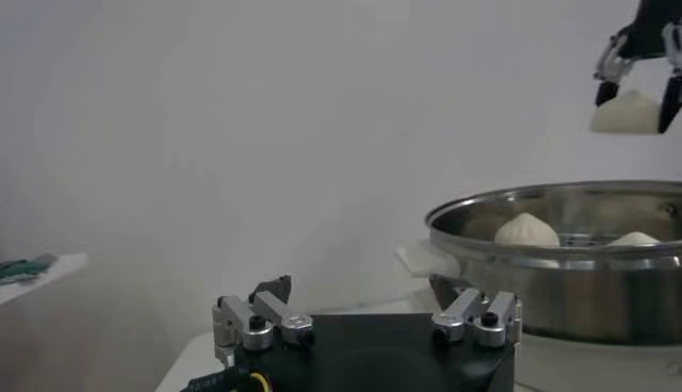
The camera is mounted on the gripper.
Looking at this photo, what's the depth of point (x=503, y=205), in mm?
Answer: The camera is 497 mm from point (x=503, y=205).
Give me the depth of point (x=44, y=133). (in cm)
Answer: Maybe 63.3 cm.
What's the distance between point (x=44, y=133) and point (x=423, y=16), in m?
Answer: Close to 0.727 m.
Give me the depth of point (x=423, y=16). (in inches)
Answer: Around 25.2 in.
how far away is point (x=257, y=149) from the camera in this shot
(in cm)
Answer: Looks like 65.6 cm.
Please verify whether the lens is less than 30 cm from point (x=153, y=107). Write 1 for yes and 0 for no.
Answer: 0
